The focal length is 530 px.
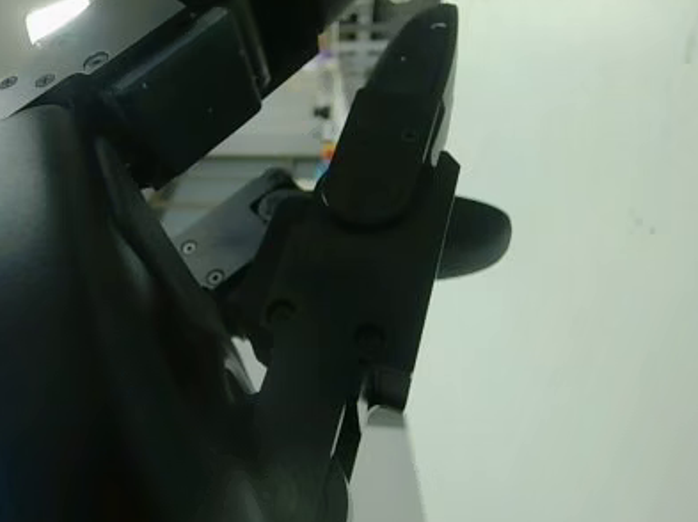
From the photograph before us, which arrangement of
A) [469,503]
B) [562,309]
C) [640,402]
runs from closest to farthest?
1. [640,402]
2. [562,309]
3. [469,503]

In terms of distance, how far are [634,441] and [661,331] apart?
5.9 centimetres

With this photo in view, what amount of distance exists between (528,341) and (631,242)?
0.133m

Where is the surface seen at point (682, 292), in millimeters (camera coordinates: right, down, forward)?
(136, 13, 244)

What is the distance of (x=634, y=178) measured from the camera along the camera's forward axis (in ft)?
0.902

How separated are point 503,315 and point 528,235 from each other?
7.7 centimetres

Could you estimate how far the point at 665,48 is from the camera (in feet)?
0.827

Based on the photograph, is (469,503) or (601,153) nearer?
(601,153)

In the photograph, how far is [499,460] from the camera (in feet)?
1.471

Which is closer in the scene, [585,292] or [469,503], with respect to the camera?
[585,292]

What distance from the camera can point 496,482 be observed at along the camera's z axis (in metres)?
0.458

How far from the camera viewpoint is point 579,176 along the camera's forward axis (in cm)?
32.5

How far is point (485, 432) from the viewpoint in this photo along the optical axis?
482 millimetres

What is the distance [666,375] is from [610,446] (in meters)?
0.062

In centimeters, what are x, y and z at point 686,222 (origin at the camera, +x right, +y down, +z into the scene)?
(13.6, -1.6, 24.1)

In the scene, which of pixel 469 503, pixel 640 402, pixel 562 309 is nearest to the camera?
pixel 640 402

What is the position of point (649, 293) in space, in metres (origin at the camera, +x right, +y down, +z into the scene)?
(0.134, 0.015, 0.265)

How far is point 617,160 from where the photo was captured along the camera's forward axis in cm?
28.8

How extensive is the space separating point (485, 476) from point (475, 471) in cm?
2.9

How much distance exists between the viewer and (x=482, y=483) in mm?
494

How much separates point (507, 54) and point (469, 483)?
1.247 ft

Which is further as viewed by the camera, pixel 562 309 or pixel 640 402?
pixel 562 309

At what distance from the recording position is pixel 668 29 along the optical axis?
249 mm
